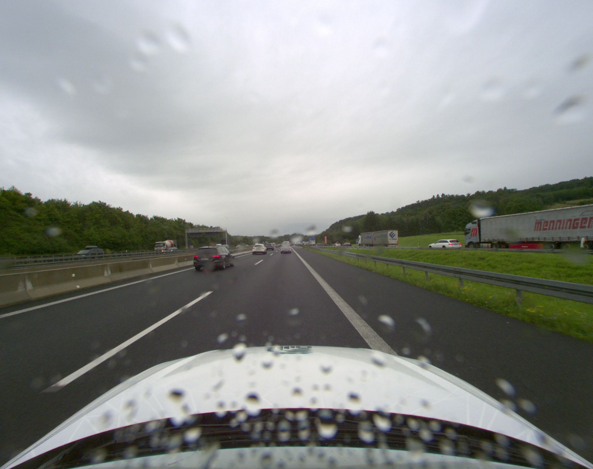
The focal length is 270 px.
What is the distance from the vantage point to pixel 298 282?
35.1ft

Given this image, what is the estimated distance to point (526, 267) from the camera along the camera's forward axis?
35.3 feet

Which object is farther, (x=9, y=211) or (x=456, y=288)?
(x=9, y=211)

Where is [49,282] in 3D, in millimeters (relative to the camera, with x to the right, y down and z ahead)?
(-7792, 1502, 8241)

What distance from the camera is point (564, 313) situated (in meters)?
5.26

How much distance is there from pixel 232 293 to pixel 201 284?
2.51 meters

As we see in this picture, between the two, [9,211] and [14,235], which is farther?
[9,211]

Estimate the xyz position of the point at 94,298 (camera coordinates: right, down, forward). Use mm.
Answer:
(-5984, 1859, 7757)

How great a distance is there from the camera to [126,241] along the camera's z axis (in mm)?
70631

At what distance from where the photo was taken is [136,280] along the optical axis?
1191cm

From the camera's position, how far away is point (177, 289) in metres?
9.36

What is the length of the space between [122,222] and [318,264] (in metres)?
76.4

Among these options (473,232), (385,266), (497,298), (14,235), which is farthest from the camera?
(14,235)

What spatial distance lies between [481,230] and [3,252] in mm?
68906

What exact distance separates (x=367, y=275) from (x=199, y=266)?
9.01m

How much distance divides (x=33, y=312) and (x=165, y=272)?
369 inches

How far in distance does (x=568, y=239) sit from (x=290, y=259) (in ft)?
81.5

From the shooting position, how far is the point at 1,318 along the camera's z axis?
221 inches

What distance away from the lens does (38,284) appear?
310 inches

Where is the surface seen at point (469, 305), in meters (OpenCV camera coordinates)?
(4.12, 1.68, 6.64)

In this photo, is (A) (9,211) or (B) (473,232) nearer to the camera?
(B) (473,232)

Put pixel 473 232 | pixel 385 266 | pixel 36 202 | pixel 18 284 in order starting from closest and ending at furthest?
pixel 18 284
pixel 385 266
pixel 473 232
pixel 36 202

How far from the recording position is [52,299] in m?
7.68
